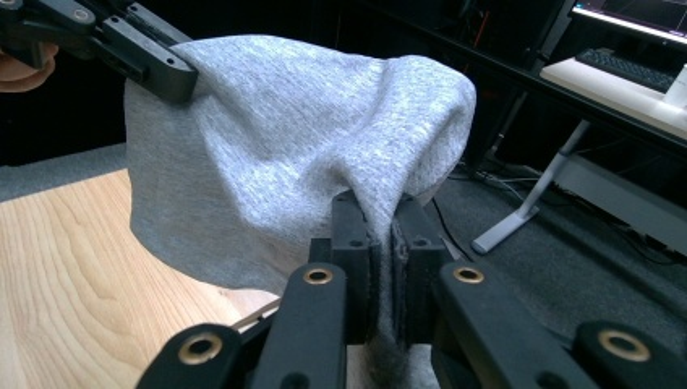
What is the depth value of the grey cloth at pixel <276, 153>?
A: 277 mm B: 162 mm C: 94 mm

B

Tell me whether the spot at pixel <439, 104> is closer to the camera than the spot at pixel <198, 289>.
A: No B: Yes

B

What's the depth to the spot at pixel <217, 198>?
A: 89 mm B: 181 mm C: 257 mm D: 127 mm

B

Is the spot at pixel <684, 235> nearer to the point the photo was taken from than the spot at pixel <415, 290>?
A: No B: Yes

A

